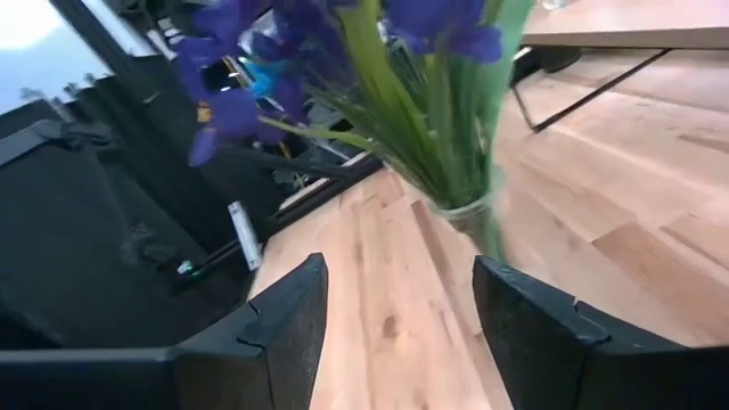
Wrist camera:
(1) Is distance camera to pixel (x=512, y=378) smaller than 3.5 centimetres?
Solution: No
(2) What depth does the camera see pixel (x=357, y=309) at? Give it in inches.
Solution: About 16.7 inches.
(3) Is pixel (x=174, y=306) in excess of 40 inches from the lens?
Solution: Yes
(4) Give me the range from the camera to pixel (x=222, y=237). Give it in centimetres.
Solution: About 287.2 centimetres.
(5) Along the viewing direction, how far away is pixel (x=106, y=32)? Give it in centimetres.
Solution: 63.5 centimetres from the camera.
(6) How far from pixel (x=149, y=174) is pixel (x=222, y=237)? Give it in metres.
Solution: Roughly 0.686 metres.
